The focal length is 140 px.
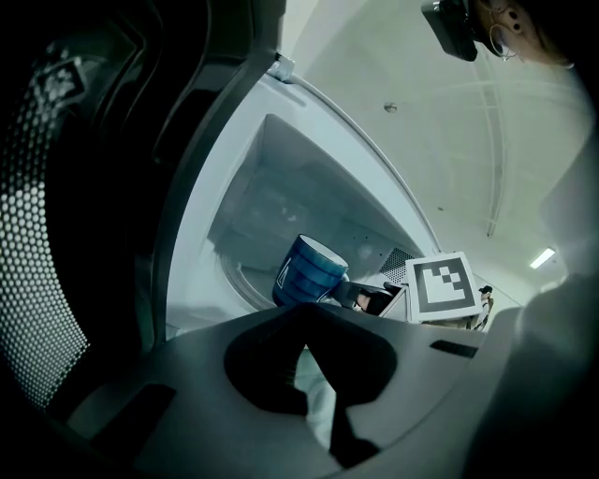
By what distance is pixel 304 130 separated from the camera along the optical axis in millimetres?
79

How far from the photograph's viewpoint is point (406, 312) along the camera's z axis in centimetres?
10.3

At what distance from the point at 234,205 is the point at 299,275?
23.7 centimetres

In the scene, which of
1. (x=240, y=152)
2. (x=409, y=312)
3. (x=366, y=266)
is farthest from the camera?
(x=366, y=266)

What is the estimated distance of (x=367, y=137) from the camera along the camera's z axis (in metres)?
0.089

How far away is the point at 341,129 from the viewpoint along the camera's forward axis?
84 mm

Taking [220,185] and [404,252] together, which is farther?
[404,252]

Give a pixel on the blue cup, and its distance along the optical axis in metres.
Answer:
(309, 272), 0.145 metres

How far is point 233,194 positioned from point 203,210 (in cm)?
22.4

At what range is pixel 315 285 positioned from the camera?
149mm

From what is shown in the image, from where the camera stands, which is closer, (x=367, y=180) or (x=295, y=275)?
(x=367, y=180)

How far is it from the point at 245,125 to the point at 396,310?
18.7cm

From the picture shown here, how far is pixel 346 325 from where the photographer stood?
69 mm

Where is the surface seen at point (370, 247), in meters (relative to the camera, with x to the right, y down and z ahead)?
(0.149, 0.026, 0.284)

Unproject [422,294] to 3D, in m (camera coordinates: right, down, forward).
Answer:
(0.113, 0.055, 0.101)

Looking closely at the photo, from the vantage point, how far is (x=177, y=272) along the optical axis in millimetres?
85

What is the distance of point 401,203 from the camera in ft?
0.407

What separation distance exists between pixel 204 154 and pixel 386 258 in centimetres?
29.5

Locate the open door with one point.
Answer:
(56, 235)
